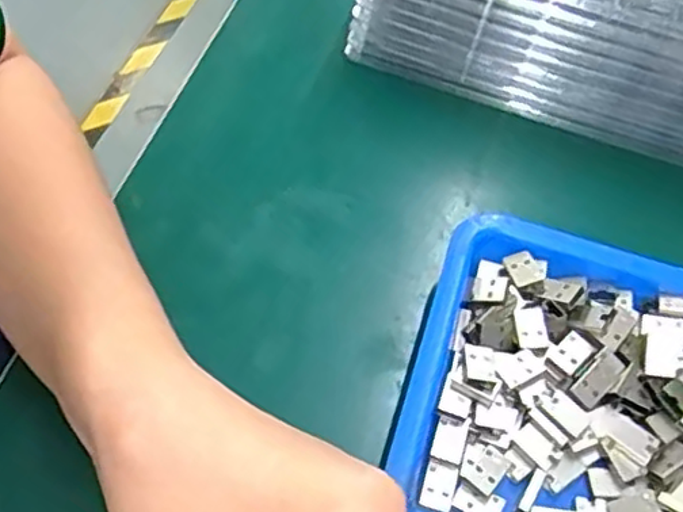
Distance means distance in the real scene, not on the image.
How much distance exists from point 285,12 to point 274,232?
0.155 m

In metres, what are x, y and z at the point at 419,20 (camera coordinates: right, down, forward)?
(0.040, -0.121, 0.404)

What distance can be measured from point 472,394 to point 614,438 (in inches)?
2.28

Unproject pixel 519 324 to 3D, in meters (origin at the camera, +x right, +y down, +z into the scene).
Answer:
(0.073, 0.028, 0.318)

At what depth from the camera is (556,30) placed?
0.379m

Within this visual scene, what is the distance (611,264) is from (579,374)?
0.055m

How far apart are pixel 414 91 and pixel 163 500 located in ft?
0.981

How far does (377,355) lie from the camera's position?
32.6 cm

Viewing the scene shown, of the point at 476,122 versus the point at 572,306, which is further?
the point at 476,122

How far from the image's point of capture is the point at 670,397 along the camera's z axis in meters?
0.304

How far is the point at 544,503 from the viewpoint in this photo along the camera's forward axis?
290mm

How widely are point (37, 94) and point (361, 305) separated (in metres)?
0.165

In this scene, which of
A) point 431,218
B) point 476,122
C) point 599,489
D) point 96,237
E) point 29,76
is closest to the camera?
point 96,237

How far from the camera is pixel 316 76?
427 mm

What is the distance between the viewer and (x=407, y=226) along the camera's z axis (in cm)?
37.2

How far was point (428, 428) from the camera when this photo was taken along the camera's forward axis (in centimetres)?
29.8

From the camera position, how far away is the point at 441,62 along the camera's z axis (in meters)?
0.416

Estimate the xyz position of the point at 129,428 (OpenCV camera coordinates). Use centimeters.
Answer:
(-5.4, 4.4, 19.5)

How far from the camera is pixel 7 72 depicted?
0.330m

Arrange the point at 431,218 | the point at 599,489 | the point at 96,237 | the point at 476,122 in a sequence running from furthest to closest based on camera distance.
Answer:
the point at 476,122 > the point at 431,218 > the point at 599,489 > the point at 96,237

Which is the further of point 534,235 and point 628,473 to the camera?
point 534,235

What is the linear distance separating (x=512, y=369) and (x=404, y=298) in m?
0.062

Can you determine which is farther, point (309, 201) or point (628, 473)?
point (309, 201)
